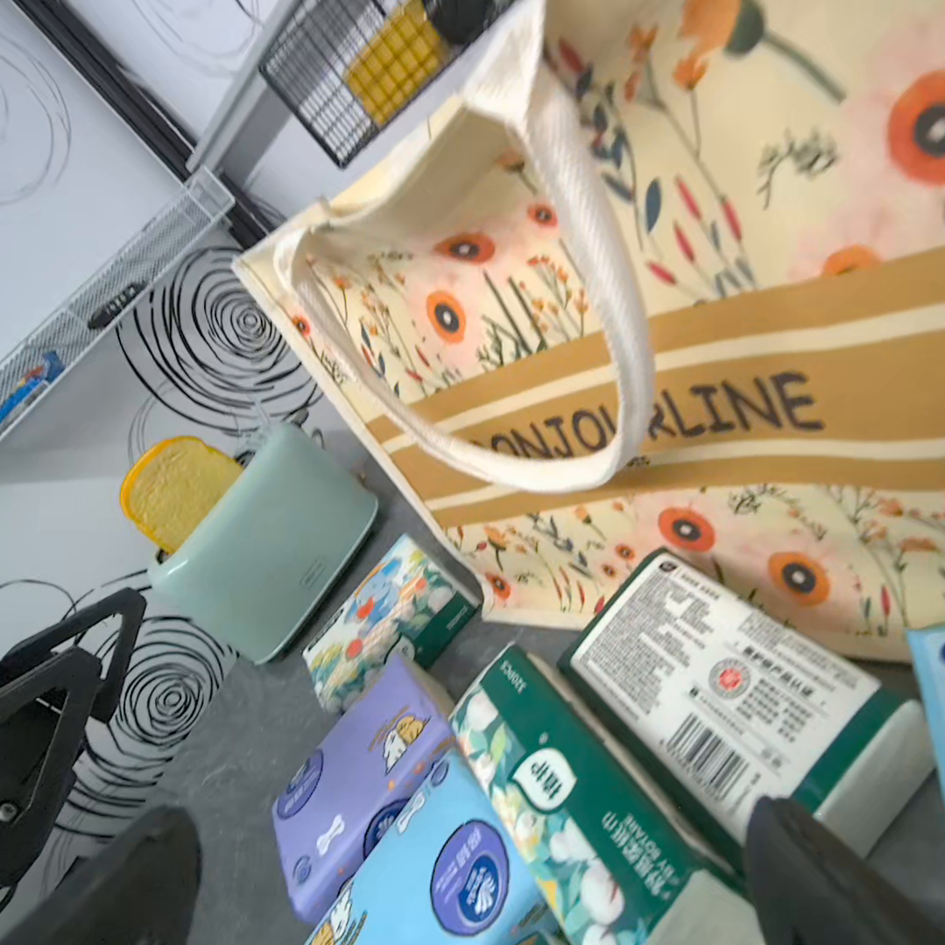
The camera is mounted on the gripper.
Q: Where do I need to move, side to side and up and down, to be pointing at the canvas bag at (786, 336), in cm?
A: Move 11.6 centimetres right and 4.0 centimetres up to align with the canvas bag at (786, 336).
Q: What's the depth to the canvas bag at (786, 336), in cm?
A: 21.9 centimetres, roughly.
